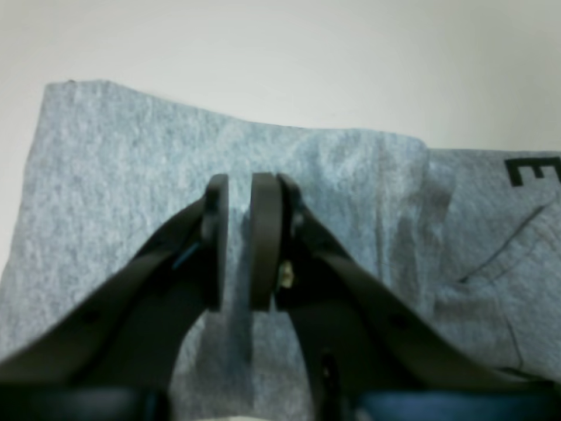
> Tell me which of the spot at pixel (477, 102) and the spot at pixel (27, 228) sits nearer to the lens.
the spot at pixel (27, 228)
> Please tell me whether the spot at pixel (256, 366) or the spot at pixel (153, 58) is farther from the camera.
the spot at pixel (153, 58)
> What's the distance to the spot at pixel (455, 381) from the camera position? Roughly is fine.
approx. 51 millimetres
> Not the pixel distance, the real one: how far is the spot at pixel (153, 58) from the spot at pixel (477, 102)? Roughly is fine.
approx. 237 millimetres
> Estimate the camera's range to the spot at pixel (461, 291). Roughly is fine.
approx. 177 millimetres
